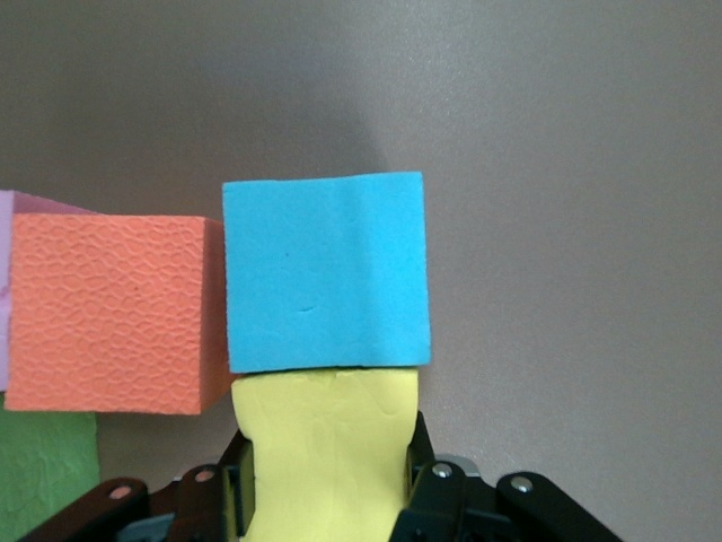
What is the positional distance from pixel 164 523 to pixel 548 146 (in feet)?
0.639

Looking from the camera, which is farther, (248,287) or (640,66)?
(640,66)

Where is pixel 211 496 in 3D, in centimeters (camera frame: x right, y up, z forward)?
(-3.7, -5.4, 10.4)

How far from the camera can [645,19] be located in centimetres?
19.3

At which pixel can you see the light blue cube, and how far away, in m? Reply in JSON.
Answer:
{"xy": [325, 271], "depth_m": 0.132}

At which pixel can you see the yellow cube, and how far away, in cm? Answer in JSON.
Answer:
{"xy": [327, 452], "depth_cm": 13.0}

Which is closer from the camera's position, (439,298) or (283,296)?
(283,296)

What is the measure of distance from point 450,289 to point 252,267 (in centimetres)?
9.3

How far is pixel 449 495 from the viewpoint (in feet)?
0.341

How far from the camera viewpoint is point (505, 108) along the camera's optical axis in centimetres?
19.2

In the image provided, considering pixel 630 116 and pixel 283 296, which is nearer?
pixel 283 296

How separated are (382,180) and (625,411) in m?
0.152

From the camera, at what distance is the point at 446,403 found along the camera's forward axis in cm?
19.0

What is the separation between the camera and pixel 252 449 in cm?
13.4

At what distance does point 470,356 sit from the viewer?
19.0 cm

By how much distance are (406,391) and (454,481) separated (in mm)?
29

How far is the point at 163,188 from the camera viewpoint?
0.632 ft

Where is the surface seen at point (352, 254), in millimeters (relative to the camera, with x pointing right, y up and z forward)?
(-3, 5, 132)

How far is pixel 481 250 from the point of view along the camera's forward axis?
19.1 centimetres
